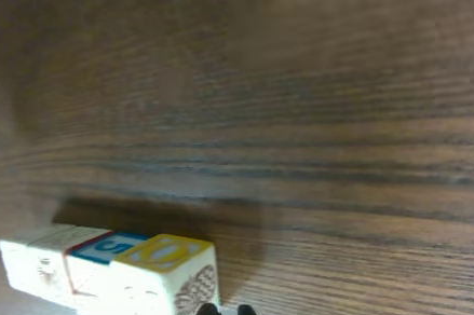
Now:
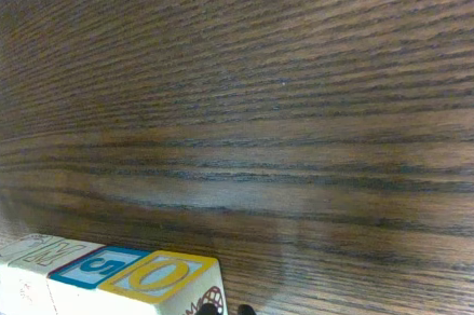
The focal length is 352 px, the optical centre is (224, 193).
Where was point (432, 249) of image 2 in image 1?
[416, 231]
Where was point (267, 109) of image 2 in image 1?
[282, 116]
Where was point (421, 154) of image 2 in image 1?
[407, 154]
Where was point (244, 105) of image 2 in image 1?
[262, 112]
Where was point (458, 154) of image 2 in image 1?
[435, 154]
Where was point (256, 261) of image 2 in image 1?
[268, 245]
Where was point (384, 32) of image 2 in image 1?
[378, 57]
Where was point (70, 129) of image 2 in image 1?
[103, 131]
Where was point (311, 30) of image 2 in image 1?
[320, 53]
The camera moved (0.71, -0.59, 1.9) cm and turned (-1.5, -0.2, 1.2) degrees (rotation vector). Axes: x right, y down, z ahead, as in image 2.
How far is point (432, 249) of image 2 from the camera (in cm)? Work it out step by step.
Same point in image 1: (416, 231)
Lens distortion: small
Without the rotation = (416, 231) rotated by (1.5, 0.2, -1.2) degrees = (418, 218)
Parallax in y = 218 − 249 = -31 px
Pixels from centre = 218 − 193 = 25 px
Depth = (focal length × move down − pixels from centre × move ahead) ÷ parallax = (352 × (-0.59) − 25 × 1.9) ÷ (-31) = (-207.68 − 47.5) ÷ (-31) = -255.18 ÷ (-31) = 8.2 cm
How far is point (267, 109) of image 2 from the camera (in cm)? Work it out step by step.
Same point in image 1: (282, 116)
Lens distortion: small
Without the rotation = (282, 116) rotated by (1.5, 0.2, -1.2) degrees = (282, 105)
Parallax in x = 282 − 267 = 15 px
Pixels from centre = 282 − 224 = 58 px
Depth = (focal length × move right − pixels from centre × move ahead) ÷ parallax = (352 × 0.71 − 58 × 1.9) ÷ 15 = (249.92 − 110.2) ÷ 15 = 139.72 ÷ 15 = 9.3 cm
